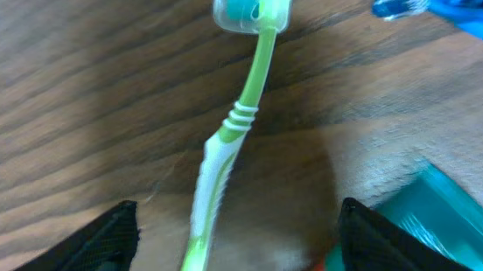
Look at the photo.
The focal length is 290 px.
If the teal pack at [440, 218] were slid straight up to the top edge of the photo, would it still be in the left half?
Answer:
No.
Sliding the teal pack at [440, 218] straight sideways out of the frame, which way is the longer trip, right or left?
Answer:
Left.
